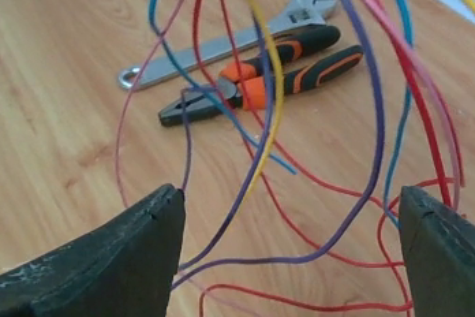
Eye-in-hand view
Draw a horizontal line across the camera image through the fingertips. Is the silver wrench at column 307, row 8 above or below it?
Above
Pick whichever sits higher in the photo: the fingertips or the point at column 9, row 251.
The fingertips
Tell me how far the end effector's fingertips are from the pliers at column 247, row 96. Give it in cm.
About 28.7 centimetres
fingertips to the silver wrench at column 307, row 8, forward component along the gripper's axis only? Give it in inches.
About 14.3 inches
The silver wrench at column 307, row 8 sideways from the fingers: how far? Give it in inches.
Right by 0.8 inches
